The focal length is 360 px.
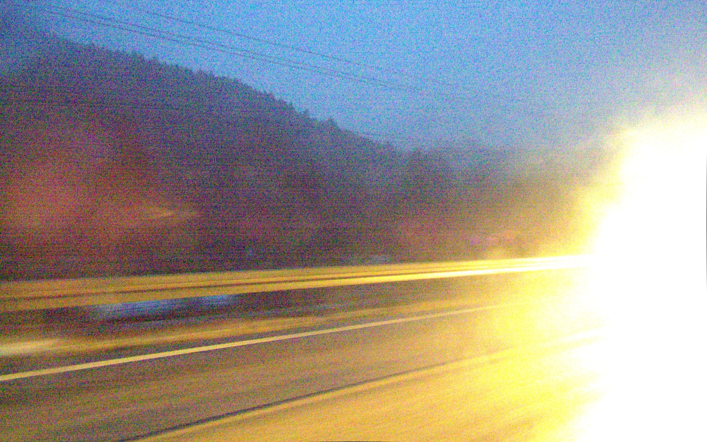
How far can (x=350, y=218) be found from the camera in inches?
1510

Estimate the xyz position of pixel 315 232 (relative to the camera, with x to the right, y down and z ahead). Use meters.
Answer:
(-5.77, 1.29, 51.55)

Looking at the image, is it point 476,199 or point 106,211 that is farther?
point 476,199

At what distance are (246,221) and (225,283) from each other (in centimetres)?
1349

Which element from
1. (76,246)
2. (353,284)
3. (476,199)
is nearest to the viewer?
(353,284)

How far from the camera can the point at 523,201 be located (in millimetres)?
32947

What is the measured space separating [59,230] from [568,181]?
38831 mm

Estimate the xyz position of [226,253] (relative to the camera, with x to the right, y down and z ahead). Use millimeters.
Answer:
(-6811, 1514, 19038)

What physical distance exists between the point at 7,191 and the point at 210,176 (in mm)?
7947

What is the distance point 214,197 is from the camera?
1825 centimetres

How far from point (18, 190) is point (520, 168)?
48252 millimetres

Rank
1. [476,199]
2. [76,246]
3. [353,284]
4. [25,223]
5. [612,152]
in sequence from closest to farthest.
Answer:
[353,284] → [25,223] → [76,246] → [612,152] → [476,199]

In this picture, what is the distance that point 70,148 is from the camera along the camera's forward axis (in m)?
14.6

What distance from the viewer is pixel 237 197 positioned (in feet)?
66.6

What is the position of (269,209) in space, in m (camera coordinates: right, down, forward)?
(-4.80, -0.75, 20.04)

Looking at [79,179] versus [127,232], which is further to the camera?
[127,232]

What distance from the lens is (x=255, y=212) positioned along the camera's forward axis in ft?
62.2

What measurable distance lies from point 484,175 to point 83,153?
32936 millimetres

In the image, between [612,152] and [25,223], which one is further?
[612,152]

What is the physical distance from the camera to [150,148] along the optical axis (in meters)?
46.7

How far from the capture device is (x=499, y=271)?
25.5ft

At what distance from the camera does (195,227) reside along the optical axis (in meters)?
18.8

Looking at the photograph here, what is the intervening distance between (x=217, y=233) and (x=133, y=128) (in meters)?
28.8
